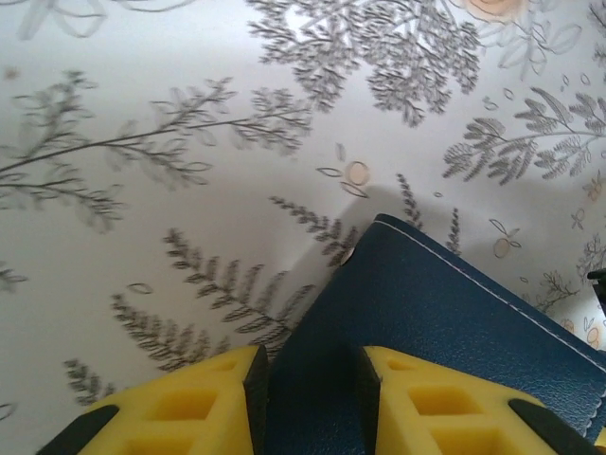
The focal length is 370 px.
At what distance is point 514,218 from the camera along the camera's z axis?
0.478 ft

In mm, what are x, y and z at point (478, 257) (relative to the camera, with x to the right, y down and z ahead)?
(65, 11, 139)

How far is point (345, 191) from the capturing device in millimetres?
111

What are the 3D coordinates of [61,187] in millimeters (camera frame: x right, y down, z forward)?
(-54, -9, 81)

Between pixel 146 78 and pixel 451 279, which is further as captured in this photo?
pixel 451 279

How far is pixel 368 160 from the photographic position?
113mm

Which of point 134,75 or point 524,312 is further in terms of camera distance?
point 524,312

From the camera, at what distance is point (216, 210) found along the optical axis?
0.096 m

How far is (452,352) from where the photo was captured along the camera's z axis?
4.20 inches

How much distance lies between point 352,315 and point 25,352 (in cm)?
7.9

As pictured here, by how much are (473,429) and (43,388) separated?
9.1 cm

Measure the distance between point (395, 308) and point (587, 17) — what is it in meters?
0.147

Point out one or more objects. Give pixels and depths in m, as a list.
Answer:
- dark navy card holder (445, 313): 0.108 m

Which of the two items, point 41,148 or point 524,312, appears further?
point 524,312

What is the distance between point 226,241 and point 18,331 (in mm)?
50

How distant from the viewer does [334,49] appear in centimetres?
10.4

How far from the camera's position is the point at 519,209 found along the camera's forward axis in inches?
5.75

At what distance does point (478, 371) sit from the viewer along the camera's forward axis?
0.108 metres
